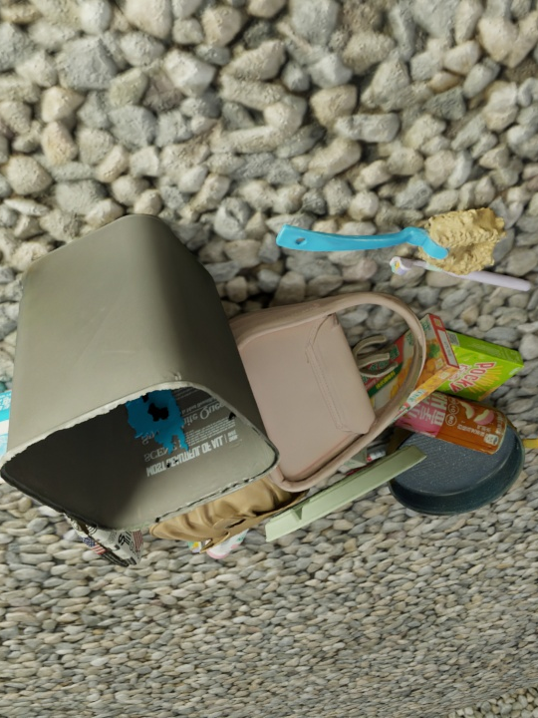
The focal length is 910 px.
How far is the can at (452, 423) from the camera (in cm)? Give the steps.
Edges: (408, 410), (503, 438)
Actual size across the view: about 12.7 cm
Apparent size = sqrt((503 - 408)^2 + (438 - 410)^2) = 99 px
Distance from the camera = focal length * actual size / apparent size = 910 * 12.7 / 99 = 116.7 cm
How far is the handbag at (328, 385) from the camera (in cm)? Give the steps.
Edges: (252, 394), (426, 349)
Actual size across the view: about 19.7 cm
Apparent size = sqrt((426 - 252)^2 + (394 - 349)^2) = 180 px
Distance from the camera = focal length * actual size / apparent size = 910 * 19.7 / 180 = 99.6 cm
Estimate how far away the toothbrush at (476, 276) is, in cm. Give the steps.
Edges: (389, 264), (532, 288)
Actual size across the view: about 16.1 cm
Apparent size = sqrt((532 - 389)^2 + (288 - 264)^2) = 145 px
Distance from the camera = focal length * actual size / apparent size = 910 * 16.1 / 145 = 101.0 cm
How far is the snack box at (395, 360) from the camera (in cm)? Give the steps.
Edges: (368, 394), (449, 340)
Actual size across the view: about 11.6 cm
Apparent size = sqrt((449 - 368)^2 + (394 - 340)^2) = 97 px
Distance from the camera = focal length * actual size / apparent size = 910 * 11.6 / 97 = 108.8 cm
